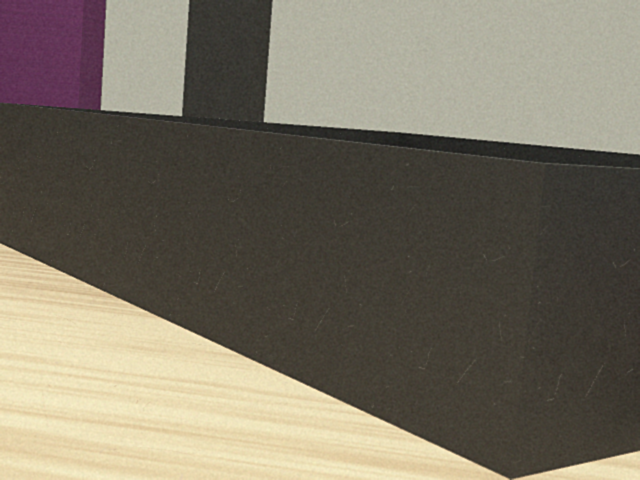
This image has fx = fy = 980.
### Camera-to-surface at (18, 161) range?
50.3 cm.

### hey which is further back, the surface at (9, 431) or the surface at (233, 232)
The surface at (233, 232).

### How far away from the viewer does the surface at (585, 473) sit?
24.1 cm.

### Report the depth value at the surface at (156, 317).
37.7 cm.

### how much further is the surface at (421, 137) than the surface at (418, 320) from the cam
43.5 cm.

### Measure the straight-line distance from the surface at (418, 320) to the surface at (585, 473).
5.6 cm.

